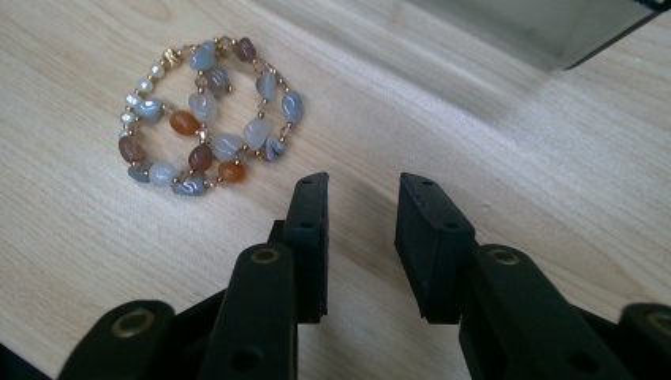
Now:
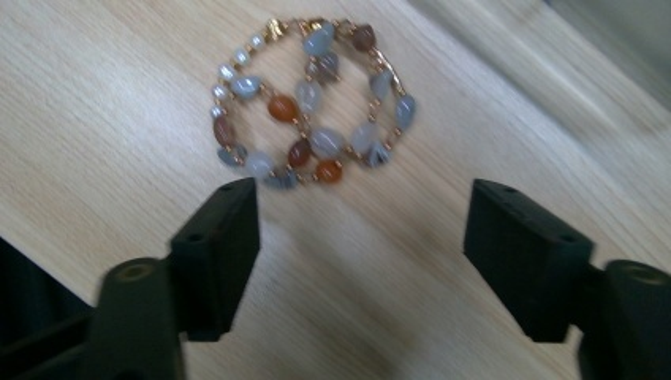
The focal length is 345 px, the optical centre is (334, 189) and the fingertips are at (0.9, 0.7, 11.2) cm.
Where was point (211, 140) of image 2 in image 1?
[122, 161]
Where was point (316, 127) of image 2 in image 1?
[216, 134]
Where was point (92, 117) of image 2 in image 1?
[17, 161]
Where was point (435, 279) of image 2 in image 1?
[357, 265]
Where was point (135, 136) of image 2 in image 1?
[56, 172]
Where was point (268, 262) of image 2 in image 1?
[188, 274]
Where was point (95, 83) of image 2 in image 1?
[19, 130]
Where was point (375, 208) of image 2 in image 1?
[283, 201]
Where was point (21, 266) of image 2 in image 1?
out of view
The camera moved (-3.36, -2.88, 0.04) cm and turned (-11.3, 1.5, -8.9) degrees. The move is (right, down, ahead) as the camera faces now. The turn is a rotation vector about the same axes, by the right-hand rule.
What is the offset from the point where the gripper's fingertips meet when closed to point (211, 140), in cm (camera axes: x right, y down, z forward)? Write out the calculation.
In image 1: (122, 161)
Lens distortion: small
Corrected for the turn = (122, 161) rotated by (11.3, -1.5, 8.9) degrees = (112, 54)
Disparity in x = 112 - 211 = -99 px
Pixels from centre = 112 - 334 = -222 px
Depth = (focal length * move right - pixels from centre * move ahead) / disparity = (345 * (-3.36) - (-222) * 0.04) / (-99) = (-1159.2 - (-8.88)) / (-99) = -1150.32 / (-99) = 11.6 cm
Right of the camera = (x - centre x) * depth / focal length = (211 - 334) * 11.6 / 345 = -4.1 cm
Down from the camera = (y - centre y) * depth / focal length = (140 - 189) * 11.6 / 345 = -1.6 cm
From the fingertips = (right, down, depth) - fingertips = (-4.1, -1.6, 11.6) - (0.9, 0.7, 11.2) = (-5.0, -2.3, 0.4) cm
Between the fingers? no
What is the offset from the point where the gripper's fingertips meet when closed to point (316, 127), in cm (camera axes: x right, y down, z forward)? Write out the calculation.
In image 1: (216, 134)
Lens distortion: small
Corrected for the turn = (216, 134) rotated by (11.3, -1.5, 8.9) degrees = (215, 40)
Disparity in x = 215 - 316 = -101 px
Pixels from centre = 215 - 334 = -119 px
Depth = (focal length * move right - pixels from centre * move ahead) / disparity = (345 * (-3.36) - (-119) * 0.04) / (-101) = (-1159.2 - (-4.76)) / (-101) = -1154.44 / (-101) = 11.4 cm
Right of the camera = (x - centre x) * depth / focal length = (316 - 334) * 11.4 / 345 = -0.6 cm
Down from the camera = (y - centre y) * depth / focal length = (127 - 189) * 11.4 / 345 = -2.0 cm
From the fingertips = (right, down, depth) - fingertips = (-0.6, -2.0, 11.4) - (0.9, 0.7, 11.2) = (-1.5, -2.7, 0.2) cm
Between the fingers? no
